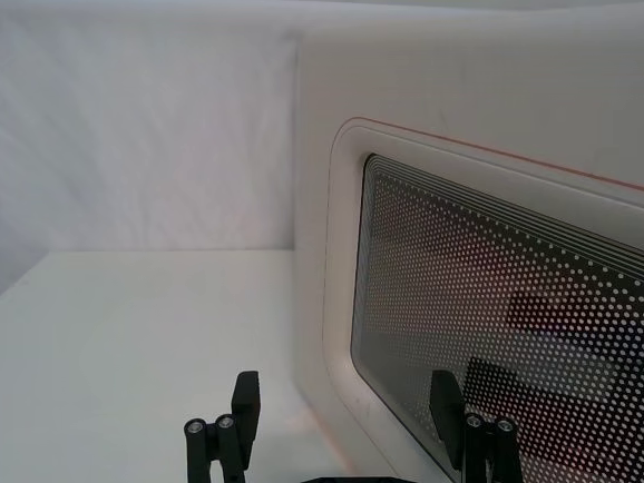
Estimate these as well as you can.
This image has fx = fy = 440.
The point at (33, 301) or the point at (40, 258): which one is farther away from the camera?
point at (40, 258)
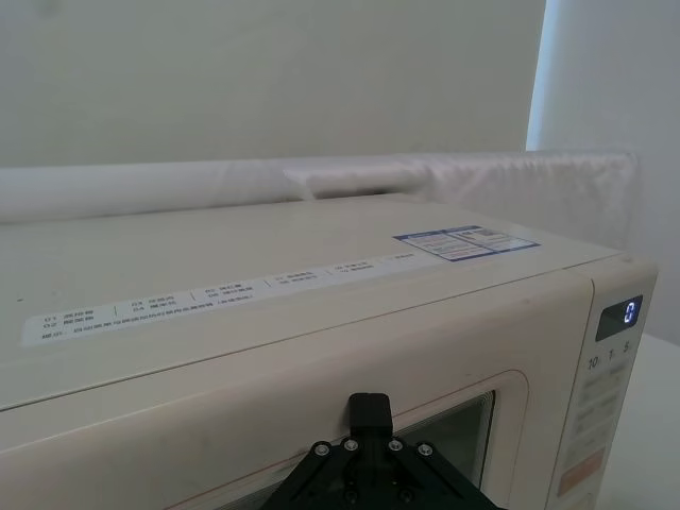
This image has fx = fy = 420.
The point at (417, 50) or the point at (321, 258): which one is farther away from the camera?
point at (417, 50)
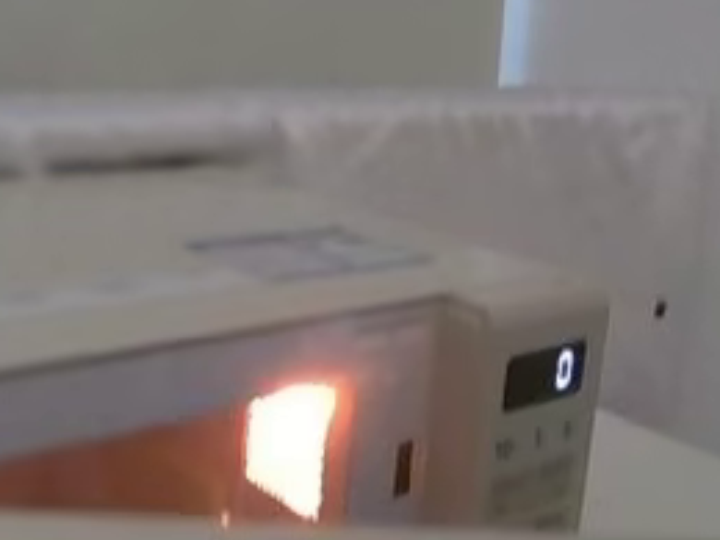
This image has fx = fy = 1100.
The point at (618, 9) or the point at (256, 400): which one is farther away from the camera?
point at (618, 9)
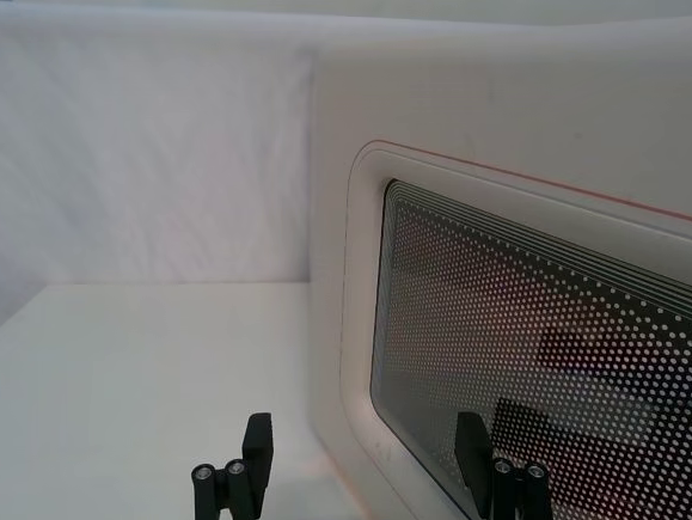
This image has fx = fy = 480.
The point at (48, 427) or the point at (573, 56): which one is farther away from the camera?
point at (48, 427)
